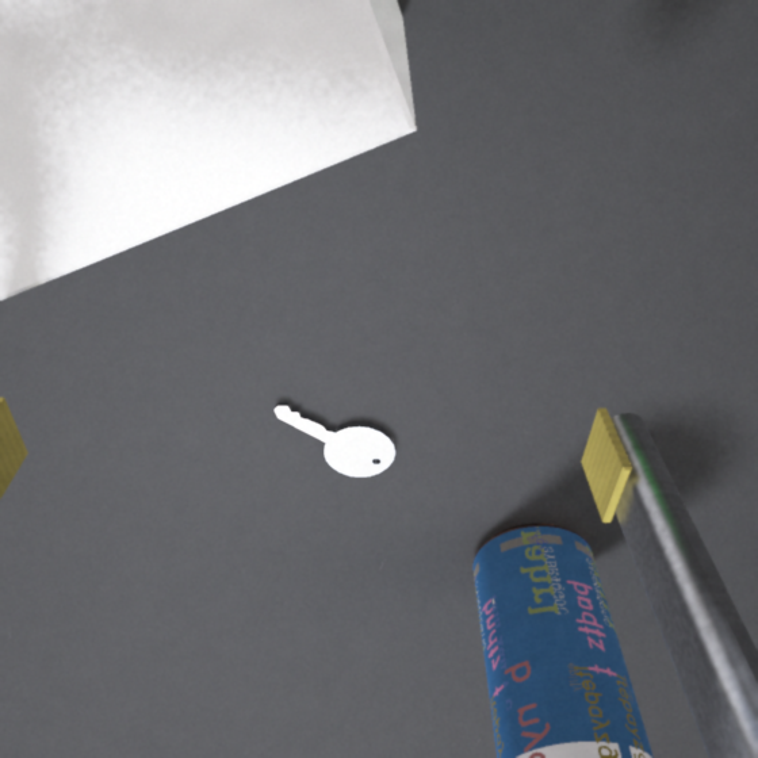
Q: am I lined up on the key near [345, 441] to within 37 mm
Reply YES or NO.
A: NO
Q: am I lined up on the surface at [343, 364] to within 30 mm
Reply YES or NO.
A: NO
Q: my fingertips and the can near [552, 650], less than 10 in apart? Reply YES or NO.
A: YES
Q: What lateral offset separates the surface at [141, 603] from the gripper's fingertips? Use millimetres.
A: Just about 105 mm left.
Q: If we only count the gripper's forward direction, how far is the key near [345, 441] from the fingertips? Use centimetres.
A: Approx. 9.3 cm.
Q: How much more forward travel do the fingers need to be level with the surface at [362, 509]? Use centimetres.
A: 9.7 cm along the approach axis.
